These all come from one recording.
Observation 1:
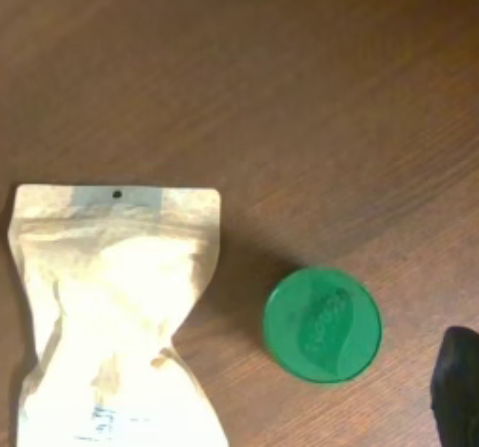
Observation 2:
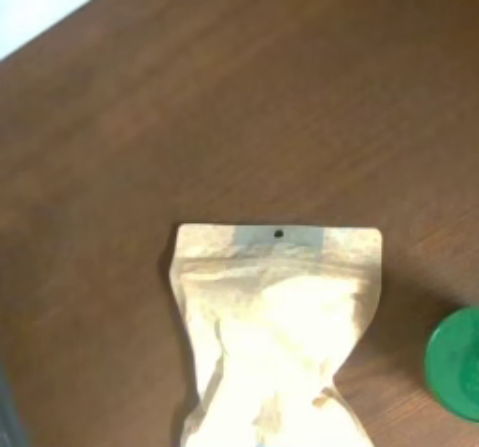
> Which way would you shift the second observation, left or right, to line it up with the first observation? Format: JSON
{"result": "left"}
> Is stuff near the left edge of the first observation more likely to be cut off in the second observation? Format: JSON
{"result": "no"}
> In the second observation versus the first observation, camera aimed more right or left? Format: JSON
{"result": "left"}
